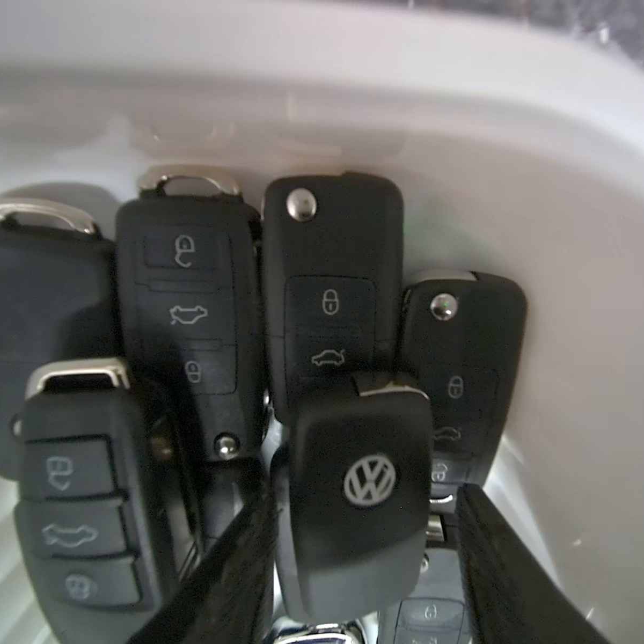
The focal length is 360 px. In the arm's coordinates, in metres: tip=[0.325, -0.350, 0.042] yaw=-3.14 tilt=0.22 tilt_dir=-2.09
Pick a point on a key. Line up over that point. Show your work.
Key: pixel (361, 519)
Where the gripper would land: (367, 512)
Error right in the picture ≈ -0.003 m
Error up in the picture ≈ 0.011 m
Picture right, in the arm's axes = (cos(yaw), sin(yaw)) = (cos(-3.14), sin(-3.14)) = (-1.000, -0.002)
Picture up, in the arm's axes = (-sin(yaw), cos(yaw)) = (0.002, -1.000)
Move = error right * picture right + error up * picture up = -0.003 * (-1.000, -0.002) + 0.011 * (0.002, -1.000) = (0.003, -0.011) m
New position = tip + move = (0.325, -0.350) + (0.003, -0.011) = (0.328, -0.361) m
Length of the move = sqrt(0.003^2 + (-0.011)^2) = 0.011 m
Lined up before the move (within 0.02 m)? 0.011 < 0.02, so yes
